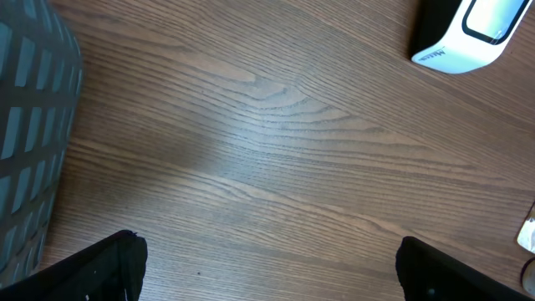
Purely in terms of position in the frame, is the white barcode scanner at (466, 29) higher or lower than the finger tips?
higher
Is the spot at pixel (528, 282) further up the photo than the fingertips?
no
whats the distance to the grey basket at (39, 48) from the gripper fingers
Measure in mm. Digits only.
162
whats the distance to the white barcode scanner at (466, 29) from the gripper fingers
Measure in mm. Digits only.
346
